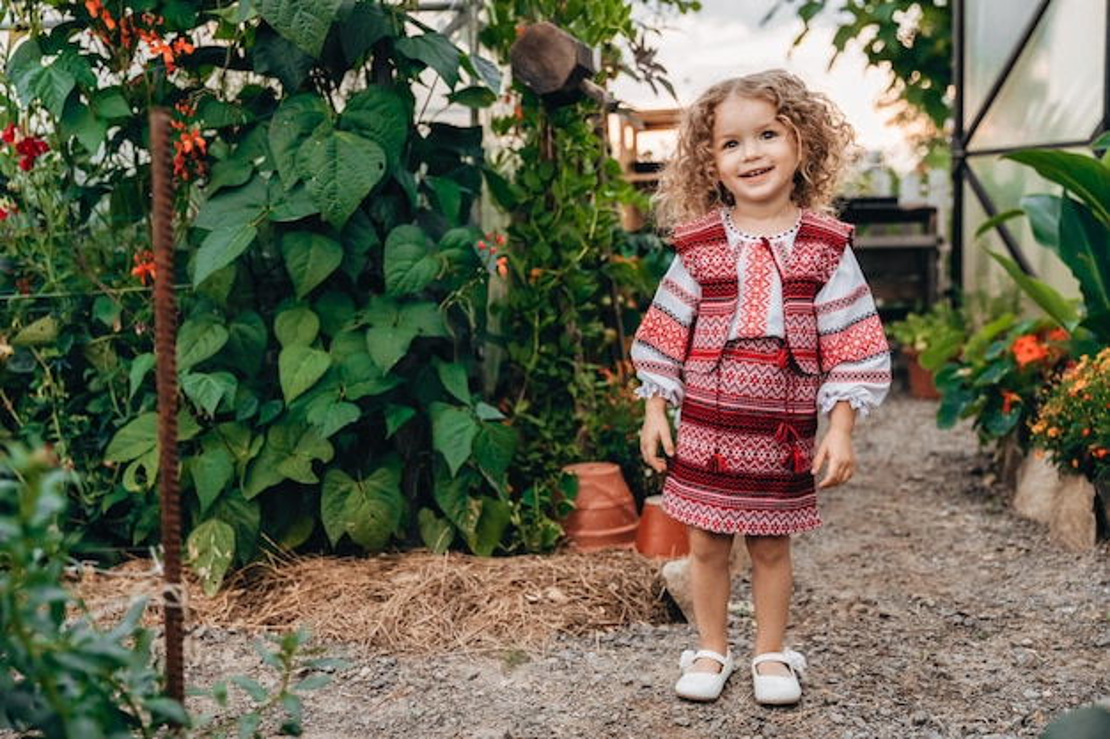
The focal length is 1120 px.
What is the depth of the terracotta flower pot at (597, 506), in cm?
294.3
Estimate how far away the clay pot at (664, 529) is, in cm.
286.8
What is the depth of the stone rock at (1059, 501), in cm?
316.2
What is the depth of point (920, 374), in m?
5.96
